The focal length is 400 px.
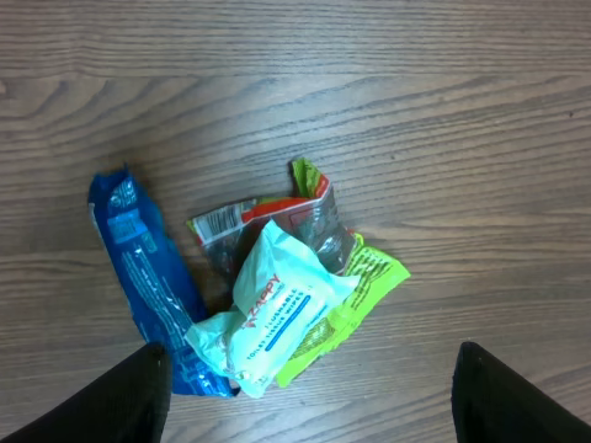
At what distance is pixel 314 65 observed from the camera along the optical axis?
309mm

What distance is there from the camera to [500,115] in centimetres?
34.0

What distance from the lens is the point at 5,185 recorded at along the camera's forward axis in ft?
0.953

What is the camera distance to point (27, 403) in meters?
0.319

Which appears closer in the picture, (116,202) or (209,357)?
(116,202)

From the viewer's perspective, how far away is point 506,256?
14.35 inches

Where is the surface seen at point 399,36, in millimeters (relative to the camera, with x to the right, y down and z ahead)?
(83, -148, 315)

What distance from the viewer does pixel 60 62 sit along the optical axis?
0.928ft

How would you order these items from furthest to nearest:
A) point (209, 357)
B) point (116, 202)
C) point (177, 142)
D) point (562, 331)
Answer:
point (562, 331) → point (177, 142) → point (209, 357) → point (116, 202)

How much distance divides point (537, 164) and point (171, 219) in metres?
0.321

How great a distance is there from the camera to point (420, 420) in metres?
0.381

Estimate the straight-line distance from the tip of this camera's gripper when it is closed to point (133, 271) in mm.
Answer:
212

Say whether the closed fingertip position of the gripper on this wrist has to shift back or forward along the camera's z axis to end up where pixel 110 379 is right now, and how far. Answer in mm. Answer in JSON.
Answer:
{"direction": "back", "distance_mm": 21}

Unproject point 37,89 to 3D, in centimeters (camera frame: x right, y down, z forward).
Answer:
(-18.1, -9.3, 28.3)

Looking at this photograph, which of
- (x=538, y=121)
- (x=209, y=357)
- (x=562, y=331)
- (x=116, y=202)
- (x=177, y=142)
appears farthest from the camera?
(x=562, y=331)

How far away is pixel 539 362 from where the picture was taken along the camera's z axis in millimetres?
392

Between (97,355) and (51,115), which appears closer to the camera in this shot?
(51,115)

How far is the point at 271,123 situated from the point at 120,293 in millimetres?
178

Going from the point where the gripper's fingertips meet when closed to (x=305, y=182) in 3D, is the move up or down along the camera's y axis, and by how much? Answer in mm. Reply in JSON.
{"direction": "up", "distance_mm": 63}

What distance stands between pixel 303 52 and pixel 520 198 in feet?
0.761

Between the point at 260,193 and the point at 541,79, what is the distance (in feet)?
0.864

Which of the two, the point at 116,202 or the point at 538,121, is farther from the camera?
the point at 538,121

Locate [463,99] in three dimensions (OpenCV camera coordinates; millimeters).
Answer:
(142, -103, 333)

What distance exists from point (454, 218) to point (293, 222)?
0.528ft

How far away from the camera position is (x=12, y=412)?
319mm

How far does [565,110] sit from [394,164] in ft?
0.552

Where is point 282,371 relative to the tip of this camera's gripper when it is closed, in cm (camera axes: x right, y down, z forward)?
(-1.2, 8.6, 22.5)
